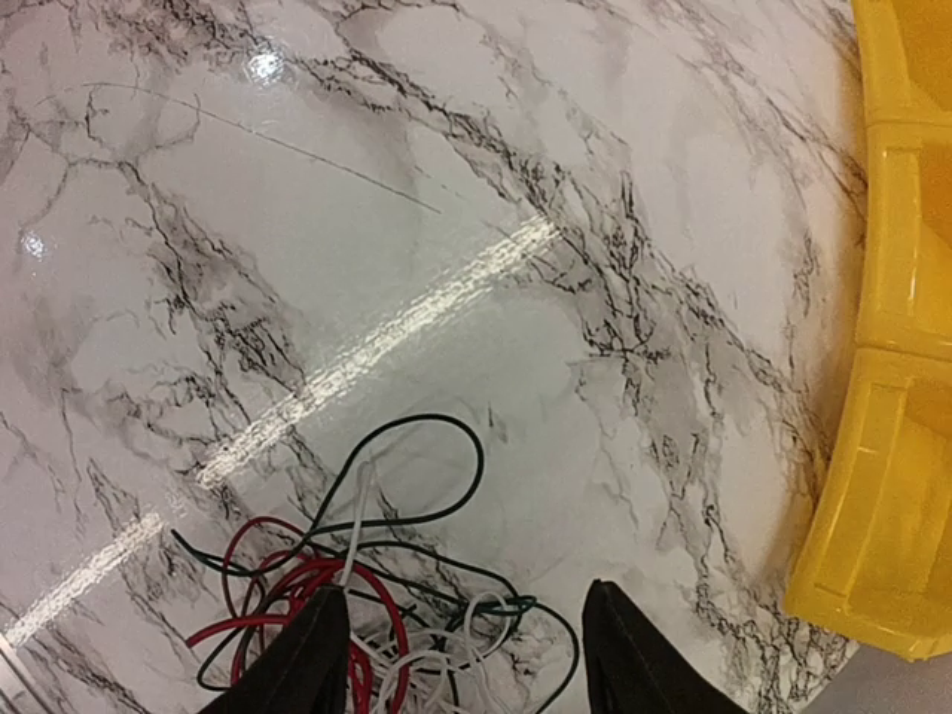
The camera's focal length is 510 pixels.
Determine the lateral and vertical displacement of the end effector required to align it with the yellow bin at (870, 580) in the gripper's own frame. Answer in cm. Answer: right 16.8, down 6.4
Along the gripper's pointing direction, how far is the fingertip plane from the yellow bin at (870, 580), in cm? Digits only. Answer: 3.3
